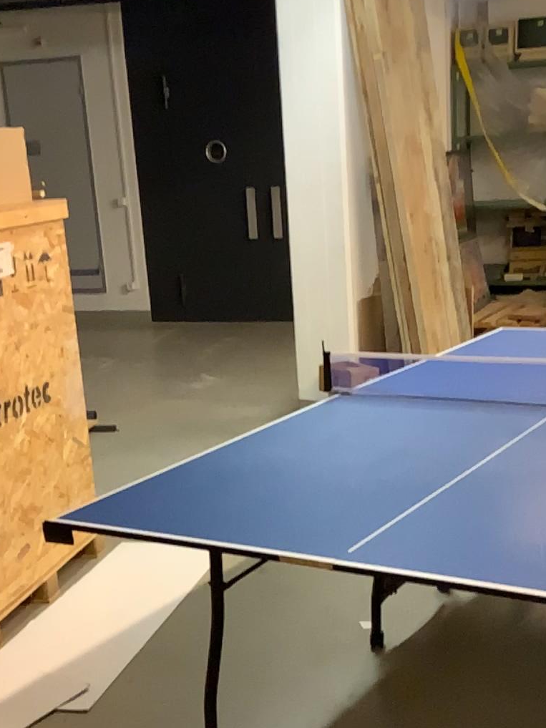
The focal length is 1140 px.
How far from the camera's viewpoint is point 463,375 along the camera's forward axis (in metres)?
3.63

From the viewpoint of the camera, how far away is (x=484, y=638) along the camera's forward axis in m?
3.50

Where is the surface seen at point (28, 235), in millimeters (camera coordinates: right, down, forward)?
(-826, -429, 3951)

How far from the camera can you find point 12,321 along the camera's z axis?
3902 millimetres

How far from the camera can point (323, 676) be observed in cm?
336

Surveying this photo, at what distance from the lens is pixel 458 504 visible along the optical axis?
2443 mm

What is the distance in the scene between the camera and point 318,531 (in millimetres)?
2307

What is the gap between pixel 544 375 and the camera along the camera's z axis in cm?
349

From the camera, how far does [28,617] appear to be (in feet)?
13.1

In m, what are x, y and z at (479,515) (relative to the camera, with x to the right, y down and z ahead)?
(0.44, 0.32, 2.36)

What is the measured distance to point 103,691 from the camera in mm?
3344

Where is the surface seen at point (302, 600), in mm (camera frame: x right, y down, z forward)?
(102, 826, 3917)
